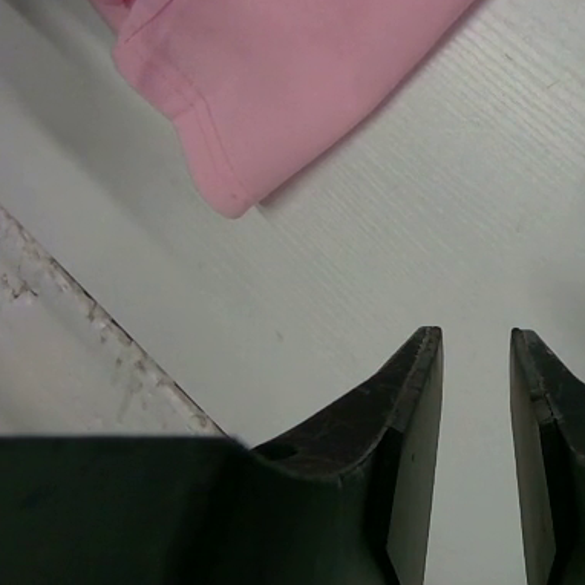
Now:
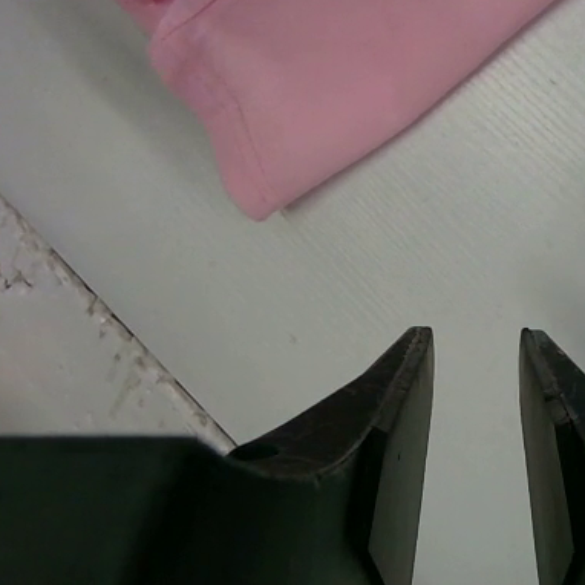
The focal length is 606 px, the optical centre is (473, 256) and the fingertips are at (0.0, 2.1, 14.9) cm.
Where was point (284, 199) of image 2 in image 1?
[255, 195]
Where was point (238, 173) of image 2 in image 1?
[208, 171]
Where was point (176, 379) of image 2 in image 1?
[175, 381]
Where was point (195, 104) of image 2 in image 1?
[162, 104]
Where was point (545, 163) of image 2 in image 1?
[509, 142]
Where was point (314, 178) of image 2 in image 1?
[283, 172]
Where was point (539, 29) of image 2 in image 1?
[491, 3]
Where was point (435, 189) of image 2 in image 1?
[403, 176]
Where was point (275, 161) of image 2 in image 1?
[243, 157]
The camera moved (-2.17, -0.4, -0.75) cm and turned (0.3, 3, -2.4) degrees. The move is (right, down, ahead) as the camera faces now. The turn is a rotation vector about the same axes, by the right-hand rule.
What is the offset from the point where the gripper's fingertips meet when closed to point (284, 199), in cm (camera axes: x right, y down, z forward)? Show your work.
In image 1: (255, 195)
Lens distortion: small
Corrected for the turn = (255, 195) rotated by (-0.3, -3, 2.4) degrees = (221, 187)
Disparity in x = 221 - 284 = -63 px
Pixels from centre = 221 - 473 = -252 px
Depth = (focal length × move right - pixels from centre × move ahead) / disparity = (606 × (-2.17) - (-252) × (-0.75)) / (-63) = (-1315.02 - 189) / (-63) = -1504.02 / (-63) = 23.9 cm
Right of the camera = (x - centre x) × depth / focal length = (284 - 473) × 23.9 / 606 = -7.5 cm
Down from the camera = (y - centre y) × depth / focal length = (199 - 256) × 23.9 / 606 = -2.2 cm
Offset = (right, down, depth) - fingertips = (-7.5, -2.2, 23.9) - (0.0, 2.1, 14.9) = (-7.5, -4.3, 9.0) cm
Between the fingers? no
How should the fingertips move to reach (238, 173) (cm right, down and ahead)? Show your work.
In image 1: (208, 171)
Lens distortion: small
Corrected for the turn = (208, 171) rotated by (-0.3, -3, 2.4) degrees = (173, 160)
Disparity in x = 173 - 238 = -65 px
Pixels from centre = 173 - 473 = -300 px
Depth = (focal length × move right - pixels from centre × move ahead) / disparity = (606 × (-2.17) - (-300) × (-0.75)) / (-65) = (-1315.02 - 225) / (-65) = -1540.02 / (-65) = 23.7 cm
Right of the camera = (x - centre x) × depth / focal length = (238 - 473) × 23.7 / 606 = -9.2 cm
Down from the camera = (y - centre y) × depth / focal length = (173 - 256) × 23.7 / 606 = -3.2 cm
Offset = (right, down, depth) - fingertips = (-9.2, -3.2, 23.7) - (0.0, 2.1, 14.9) = (-9.2, -5.3, 8.8) cm
Between the fingers? no
